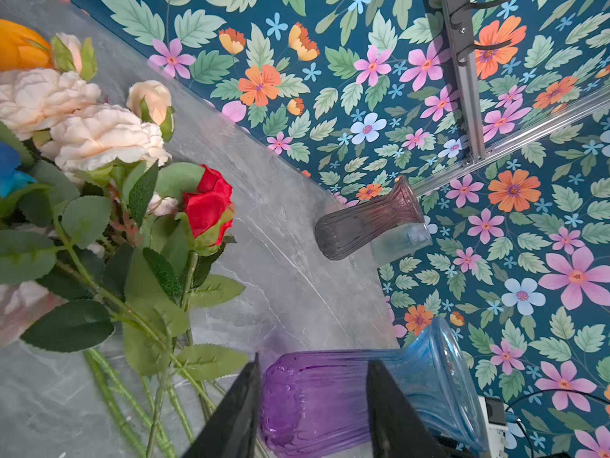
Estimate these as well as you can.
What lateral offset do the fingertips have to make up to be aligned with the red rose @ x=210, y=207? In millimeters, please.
left by 106
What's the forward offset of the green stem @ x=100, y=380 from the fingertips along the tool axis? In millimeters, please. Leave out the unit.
71
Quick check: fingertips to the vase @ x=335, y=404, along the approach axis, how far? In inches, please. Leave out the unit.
4.5
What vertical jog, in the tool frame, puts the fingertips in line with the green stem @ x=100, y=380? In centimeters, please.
down by 10.2
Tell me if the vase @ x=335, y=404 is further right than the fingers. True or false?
True.
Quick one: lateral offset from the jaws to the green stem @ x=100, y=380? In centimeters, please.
left by 16.4
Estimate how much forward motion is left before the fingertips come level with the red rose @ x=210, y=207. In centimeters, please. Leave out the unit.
18.9
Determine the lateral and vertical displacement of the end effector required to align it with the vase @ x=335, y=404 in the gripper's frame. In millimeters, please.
right by 24 and down by 207
